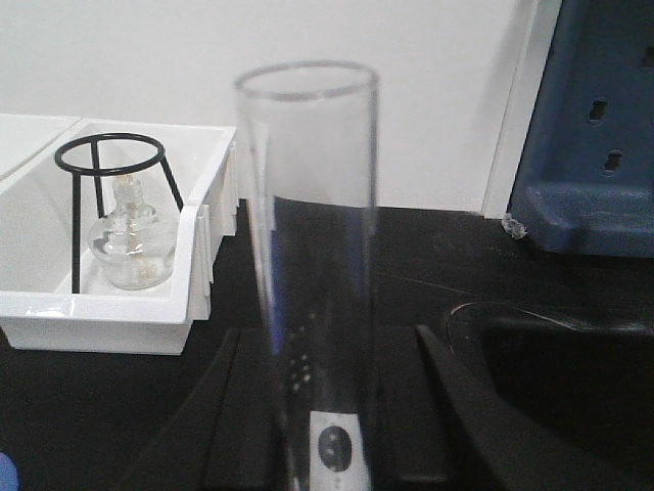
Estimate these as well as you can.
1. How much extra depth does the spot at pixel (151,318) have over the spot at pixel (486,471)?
about 10.9in
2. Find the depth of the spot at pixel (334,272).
about 3.3in
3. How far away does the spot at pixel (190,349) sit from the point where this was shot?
about 15.6in
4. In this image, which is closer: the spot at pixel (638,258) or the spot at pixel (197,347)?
the spot at pixel (197,347)
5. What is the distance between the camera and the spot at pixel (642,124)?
about 20.9in
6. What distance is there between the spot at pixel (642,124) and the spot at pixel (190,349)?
about 19.7in
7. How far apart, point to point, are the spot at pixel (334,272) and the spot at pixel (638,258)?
about 22.1in
